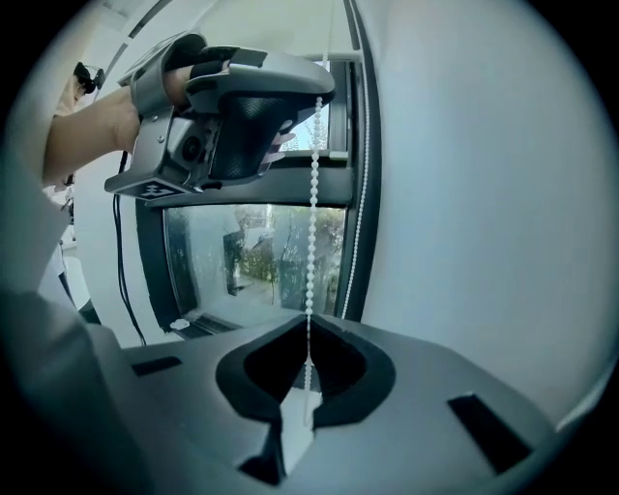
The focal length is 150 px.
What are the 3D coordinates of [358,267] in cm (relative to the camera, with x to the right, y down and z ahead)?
(7.3, 3.3, 21.6)

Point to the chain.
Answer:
[312,223]

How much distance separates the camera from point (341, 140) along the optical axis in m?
0.22

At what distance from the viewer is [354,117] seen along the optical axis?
21.3 cm

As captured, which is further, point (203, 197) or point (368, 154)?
point (203, 197)

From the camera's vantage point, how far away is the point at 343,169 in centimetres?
24.1

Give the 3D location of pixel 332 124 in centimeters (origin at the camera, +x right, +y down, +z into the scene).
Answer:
(3.8, -21.6, 21.4)

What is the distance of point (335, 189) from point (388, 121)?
5.46 inches

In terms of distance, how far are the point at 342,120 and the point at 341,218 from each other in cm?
18.6

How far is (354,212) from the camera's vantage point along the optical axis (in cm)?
24.1

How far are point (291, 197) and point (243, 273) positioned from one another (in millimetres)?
275

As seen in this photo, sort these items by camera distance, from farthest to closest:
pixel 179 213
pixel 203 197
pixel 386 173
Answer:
1. pixel 179 213
2. pixel 203 197
3. pixel 386 173

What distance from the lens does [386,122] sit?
0.15 meters

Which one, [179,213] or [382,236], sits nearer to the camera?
[382,236]

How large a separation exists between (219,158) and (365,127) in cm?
20.3

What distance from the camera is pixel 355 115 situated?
0.21 metres

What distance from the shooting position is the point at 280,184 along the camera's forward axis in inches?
10.56

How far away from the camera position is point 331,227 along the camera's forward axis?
0.31 meters
